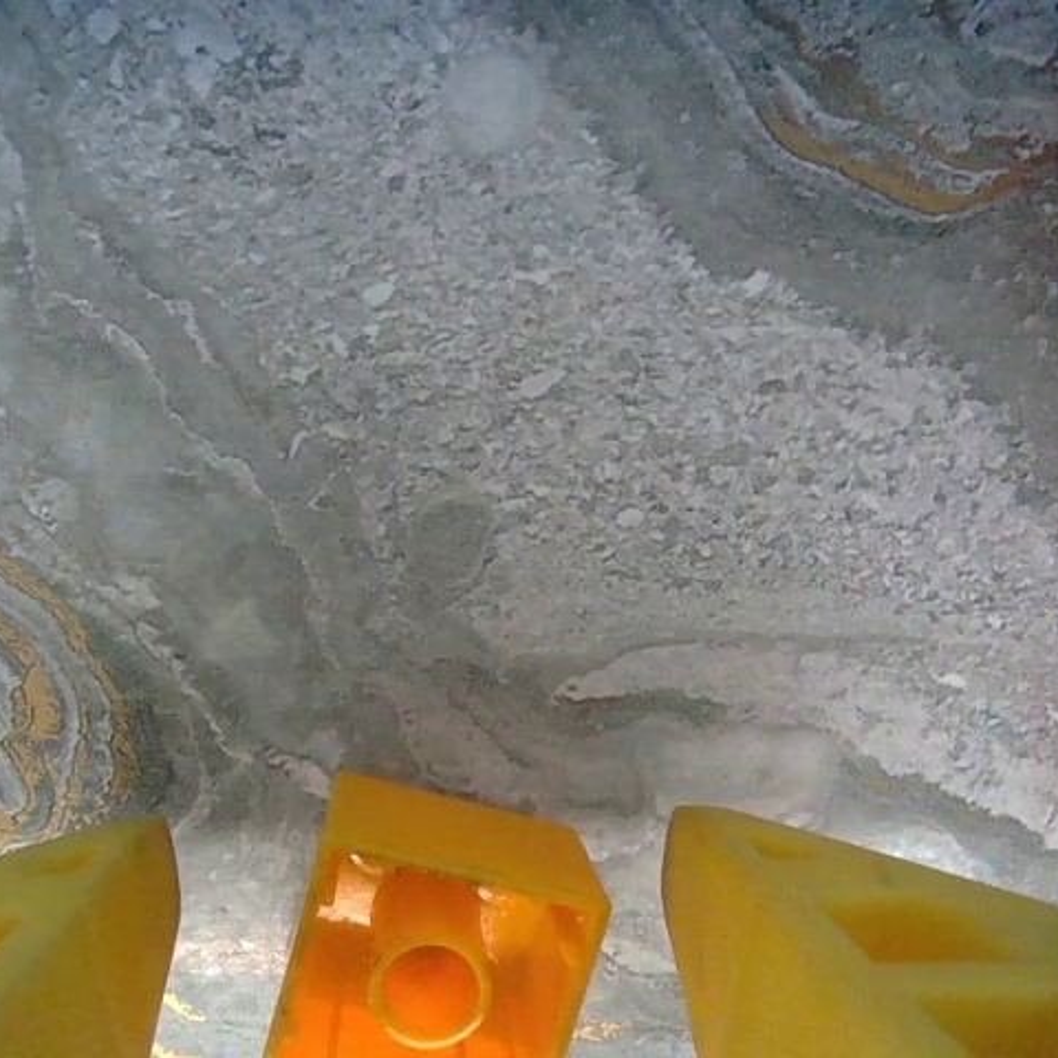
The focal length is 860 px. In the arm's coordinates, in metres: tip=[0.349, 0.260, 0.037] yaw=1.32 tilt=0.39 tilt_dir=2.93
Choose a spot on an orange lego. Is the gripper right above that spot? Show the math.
Orange lego: at (439, 926)
Going straight down, the gripper lands at: (422, 848)
Error right in the picture ≈ 0.001 m
Error up in the picture ≈ -0.007 m
Picture right, in the arm's axes = (cos(yaw), sin(yaw)) = (cos(1.32), sin(1.32)) = (0.248, 0.969)
Picture up, in the arm's axes = (-sin(yaw), cos(yaw)) = (-0.969, 0.248)
Move = error right × picture right + error up × picture up = 0.001 × (0.248, 0.969) + (-0.007) × (-0.969, 0.248) = (0.007, -0.001) m
New position = tip + move = (0.349, 0.260) + (0.007, -0.001) = (0.356, 0.259) m
Length of the move = √(0.007² + (-0.001)²) = 0.007 m
Lined up (within 0.02 m)? 0.007 < 0.02, so yes
